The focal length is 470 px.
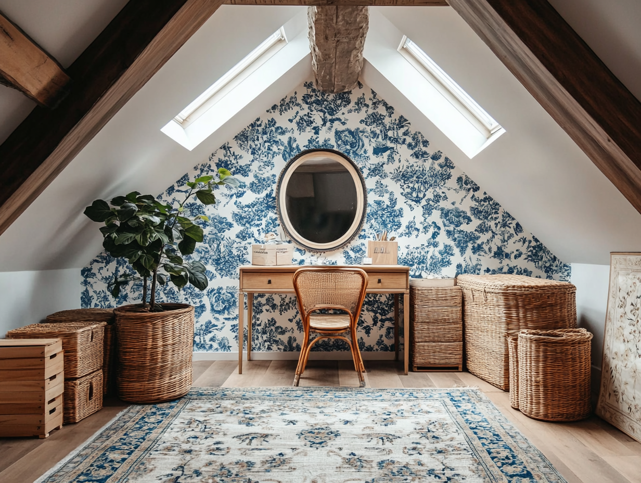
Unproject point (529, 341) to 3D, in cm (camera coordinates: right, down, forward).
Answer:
(117, 56, 261)

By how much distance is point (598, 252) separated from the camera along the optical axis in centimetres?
309

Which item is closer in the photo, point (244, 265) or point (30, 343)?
point (30, 343)

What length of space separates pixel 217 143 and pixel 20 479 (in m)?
2.66

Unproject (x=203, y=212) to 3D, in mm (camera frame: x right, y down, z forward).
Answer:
(-994, -249, 3943)

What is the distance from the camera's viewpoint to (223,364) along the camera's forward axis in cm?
384

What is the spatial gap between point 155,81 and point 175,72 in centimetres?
13

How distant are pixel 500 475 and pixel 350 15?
2.37m

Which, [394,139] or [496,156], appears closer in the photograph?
[496,156]

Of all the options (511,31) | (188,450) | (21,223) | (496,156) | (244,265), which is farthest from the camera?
(244,265)

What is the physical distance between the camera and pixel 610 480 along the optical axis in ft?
6.24

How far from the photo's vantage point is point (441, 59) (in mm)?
2781

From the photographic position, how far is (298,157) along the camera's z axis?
395 centimetres

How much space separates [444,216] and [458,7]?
212cm

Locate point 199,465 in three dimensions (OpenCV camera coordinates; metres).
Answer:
(-0.53, 0.97, 2.03)

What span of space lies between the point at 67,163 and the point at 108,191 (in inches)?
36.2

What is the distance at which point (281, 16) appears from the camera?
2.68 meters

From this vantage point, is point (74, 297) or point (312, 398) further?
point (74, 297)

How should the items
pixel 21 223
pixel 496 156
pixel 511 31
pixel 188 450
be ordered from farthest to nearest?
pixel 496 156
pixel 21 223
pixel 188 450
pixel 511 31

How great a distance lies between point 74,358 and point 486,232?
3.16 m

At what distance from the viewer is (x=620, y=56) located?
5.49 ft

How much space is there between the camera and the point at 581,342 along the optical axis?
8.48 feet

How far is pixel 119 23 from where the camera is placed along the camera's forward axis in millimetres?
1871
